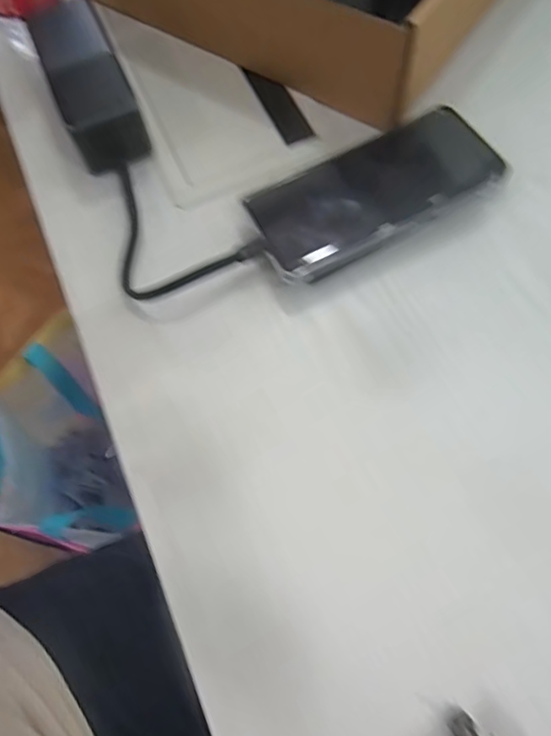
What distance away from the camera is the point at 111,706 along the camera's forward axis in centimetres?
41.3

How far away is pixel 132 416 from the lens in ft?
1.11

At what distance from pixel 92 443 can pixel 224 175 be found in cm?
69.7

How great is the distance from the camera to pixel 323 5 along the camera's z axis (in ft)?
1.27

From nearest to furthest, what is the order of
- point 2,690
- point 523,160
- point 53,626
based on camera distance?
point 2,690
point 523,160
point 53,626

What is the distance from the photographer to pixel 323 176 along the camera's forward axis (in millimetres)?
375

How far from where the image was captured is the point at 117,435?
1.092 feet

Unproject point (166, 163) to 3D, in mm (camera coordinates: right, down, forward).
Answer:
(-81, -151, 413)

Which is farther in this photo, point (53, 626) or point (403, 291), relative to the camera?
point (53, 626)

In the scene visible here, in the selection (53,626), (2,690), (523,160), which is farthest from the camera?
(53,626)

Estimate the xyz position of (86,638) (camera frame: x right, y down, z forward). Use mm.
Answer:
(-151, 216, 442)

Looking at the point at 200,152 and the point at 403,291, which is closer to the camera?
the point at 403,291

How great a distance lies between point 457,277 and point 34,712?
394 millimetres

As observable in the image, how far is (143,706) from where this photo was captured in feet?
1.34

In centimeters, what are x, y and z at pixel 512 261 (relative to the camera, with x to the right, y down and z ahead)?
(15.8, -7.1, 37.4)

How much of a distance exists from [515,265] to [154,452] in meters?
0.26

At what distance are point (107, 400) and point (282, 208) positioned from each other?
168 mm

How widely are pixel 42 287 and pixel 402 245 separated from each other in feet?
3.32

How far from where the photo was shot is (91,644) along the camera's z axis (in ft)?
1.45

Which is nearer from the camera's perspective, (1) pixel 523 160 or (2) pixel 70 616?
(1) pixel 523 160

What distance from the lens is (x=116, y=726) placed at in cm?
40.3

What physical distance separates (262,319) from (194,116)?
0.640 feet

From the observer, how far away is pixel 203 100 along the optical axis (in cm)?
44.9
